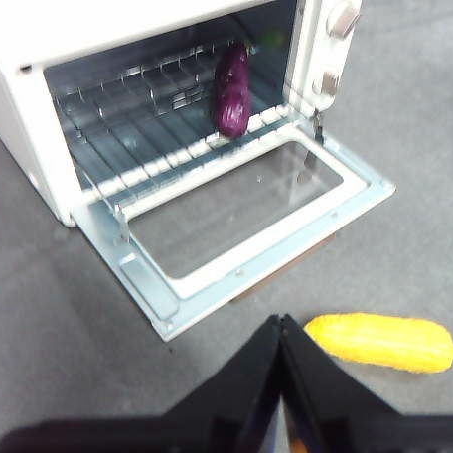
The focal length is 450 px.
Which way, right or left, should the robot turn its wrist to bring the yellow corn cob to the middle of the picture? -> Right.
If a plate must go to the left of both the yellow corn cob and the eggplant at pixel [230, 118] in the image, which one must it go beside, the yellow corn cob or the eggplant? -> The eggplant.
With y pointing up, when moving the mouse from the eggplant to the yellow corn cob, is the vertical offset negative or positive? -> Negative.
